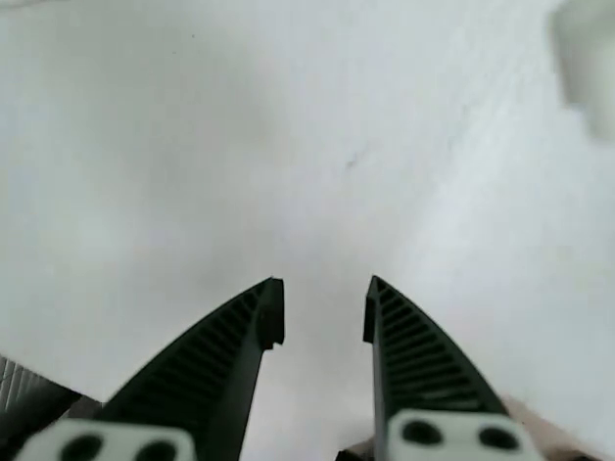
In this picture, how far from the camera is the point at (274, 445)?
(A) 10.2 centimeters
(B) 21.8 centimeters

B

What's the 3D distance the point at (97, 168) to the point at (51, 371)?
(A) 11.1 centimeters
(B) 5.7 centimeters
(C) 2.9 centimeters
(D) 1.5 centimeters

A

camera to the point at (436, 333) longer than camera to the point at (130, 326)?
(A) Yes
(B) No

B

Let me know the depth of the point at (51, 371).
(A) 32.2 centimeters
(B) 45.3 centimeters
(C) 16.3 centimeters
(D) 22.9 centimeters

D

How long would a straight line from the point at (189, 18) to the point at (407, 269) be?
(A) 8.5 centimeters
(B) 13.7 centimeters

B

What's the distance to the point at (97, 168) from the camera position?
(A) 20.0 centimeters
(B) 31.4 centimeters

A

